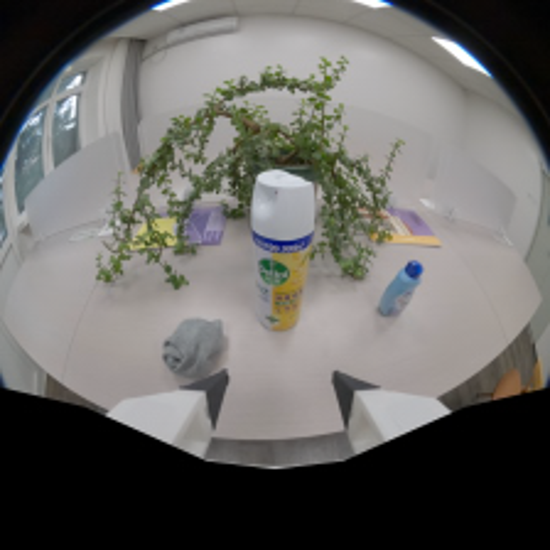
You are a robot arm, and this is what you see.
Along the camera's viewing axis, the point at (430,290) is 14.5in out.
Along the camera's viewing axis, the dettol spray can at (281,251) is 8.0in out.
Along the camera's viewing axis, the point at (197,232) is 19.1in out.
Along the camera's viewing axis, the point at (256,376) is 10.2in out.
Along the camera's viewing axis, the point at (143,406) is 2.7in out.
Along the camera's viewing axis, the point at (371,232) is 18.3in out.
